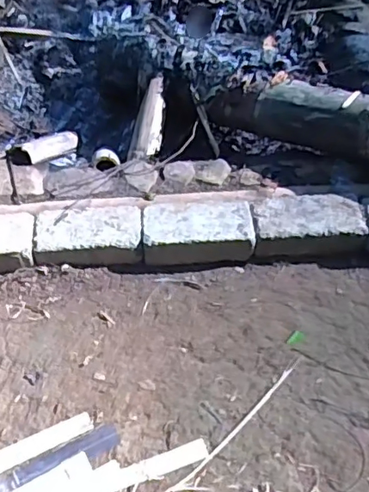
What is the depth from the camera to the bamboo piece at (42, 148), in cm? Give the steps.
Edge pixels: (9, 159), (79, 138)
Physical size across the view: about 17.2 cm
Size in the image = sqrt((79 - 9)^2 + (159 - 138)^2) = 73 px
Focal length: about 550 px
Depth = focal length * physical size / size in the image = 550 * 17.2 / 73 = 129.6 cm
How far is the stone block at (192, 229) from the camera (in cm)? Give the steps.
Edge pixels: (142, 236), (254, 229)
Physical size across the view: about 22.0 cm
Size in the image = sqrt((254 - 142)^2 + (236 - 229)^2) = 112 px
Depth = focal length * physical size / size in the image = 550 * 22.0 / 112 = 108.0 cm
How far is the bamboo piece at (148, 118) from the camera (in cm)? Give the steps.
Edge pixels: (161, 75), (140, 159)
Physical size across the view: about 20.1 cm
Size in the image = sqrt((161 - 140)^2 + (159 - 75)^2) = 87 px
Depth = focal length * physical size / size in the image = 550 * 20.1 / 87 = 127.1 cm
